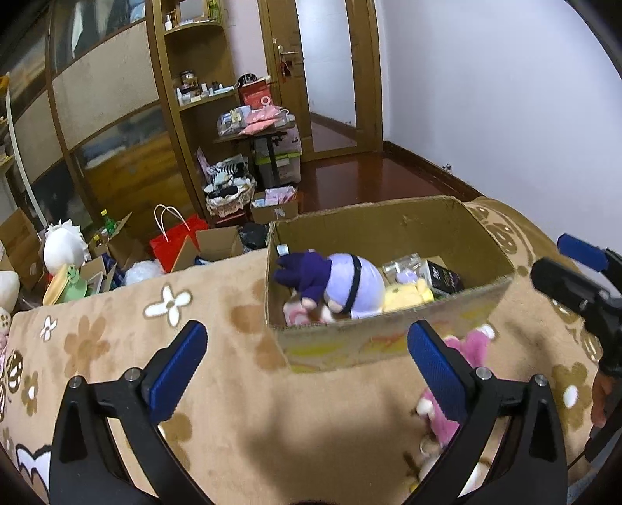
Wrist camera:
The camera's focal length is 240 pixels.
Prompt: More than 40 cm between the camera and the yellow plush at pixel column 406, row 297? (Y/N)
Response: N

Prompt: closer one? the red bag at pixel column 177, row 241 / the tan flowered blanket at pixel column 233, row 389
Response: the tan flowered blanket

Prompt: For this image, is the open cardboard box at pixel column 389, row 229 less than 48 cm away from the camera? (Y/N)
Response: Y

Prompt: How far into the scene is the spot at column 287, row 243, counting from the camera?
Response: 29.5 cm

